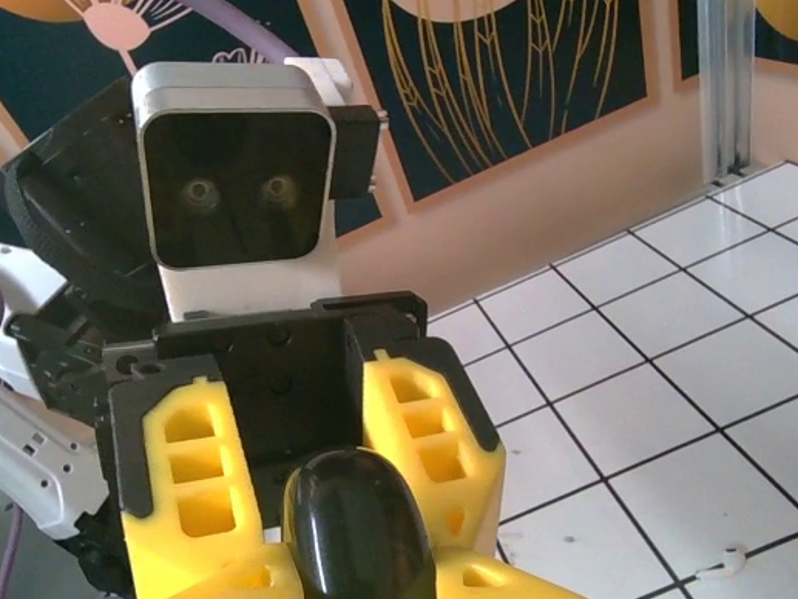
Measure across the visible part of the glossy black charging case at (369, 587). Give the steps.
Actual size ≈ 1.7 cm
Edges: (305, 594), (434, 581)
Size in the image = √((434 - 305)² + (594 - 581)²) = 130 px
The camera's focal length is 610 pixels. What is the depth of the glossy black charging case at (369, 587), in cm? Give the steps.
Depth = focal length · actual size / size in the image = 610 · 1.7 / 130 = 8.0 cm
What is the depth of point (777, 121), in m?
0.702
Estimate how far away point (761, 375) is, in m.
0.508
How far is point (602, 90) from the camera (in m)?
0.716
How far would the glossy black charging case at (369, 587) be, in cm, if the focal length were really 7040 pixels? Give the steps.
Depth = focal length · actual size / size in the image = 7040 · 1.7 / 130 = 92.1 cm
